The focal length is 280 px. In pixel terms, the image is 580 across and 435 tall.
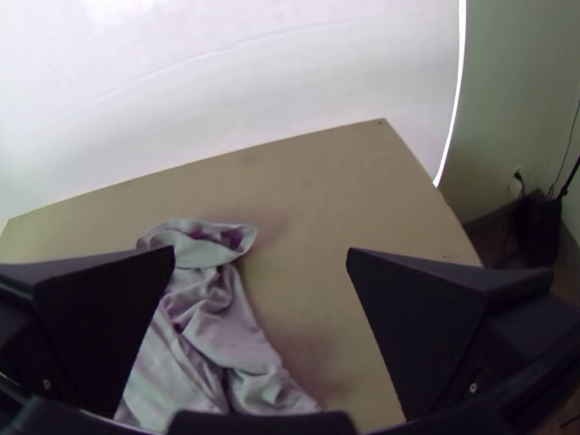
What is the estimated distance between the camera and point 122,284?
0.068 meters

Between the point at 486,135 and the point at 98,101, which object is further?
the point at 486,135

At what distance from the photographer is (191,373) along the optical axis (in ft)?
0.870

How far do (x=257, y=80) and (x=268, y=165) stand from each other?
174 mm

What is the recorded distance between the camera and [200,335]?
0.969ft

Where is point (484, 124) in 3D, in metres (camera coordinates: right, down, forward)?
(0.649, -0.275, 0.705)

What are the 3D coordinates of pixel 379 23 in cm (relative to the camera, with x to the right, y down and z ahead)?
(19.6, -38.6, 44.3)

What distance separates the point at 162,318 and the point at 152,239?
0.140 m

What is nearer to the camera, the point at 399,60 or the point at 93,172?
the point at 399,60

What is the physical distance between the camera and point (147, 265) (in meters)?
0.082

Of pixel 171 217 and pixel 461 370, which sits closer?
pixel 461 370

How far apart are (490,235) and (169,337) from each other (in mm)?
1593

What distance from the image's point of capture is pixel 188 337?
0.955ft

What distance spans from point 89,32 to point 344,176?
566 millimetres

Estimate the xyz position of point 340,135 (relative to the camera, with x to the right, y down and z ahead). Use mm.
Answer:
(106, -166, 548)

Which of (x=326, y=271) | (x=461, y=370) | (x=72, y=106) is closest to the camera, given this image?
(x=461, y=370)

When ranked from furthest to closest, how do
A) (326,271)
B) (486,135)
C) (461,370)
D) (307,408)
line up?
(486,135)
(326,271)
(307,408)
(461,370)

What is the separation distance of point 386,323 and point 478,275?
38mm

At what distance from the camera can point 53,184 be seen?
1.848ft

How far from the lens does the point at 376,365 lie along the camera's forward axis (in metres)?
0.280

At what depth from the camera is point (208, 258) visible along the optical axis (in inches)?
14.97

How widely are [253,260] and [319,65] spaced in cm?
40.0

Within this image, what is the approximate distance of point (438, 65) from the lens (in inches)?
20.96
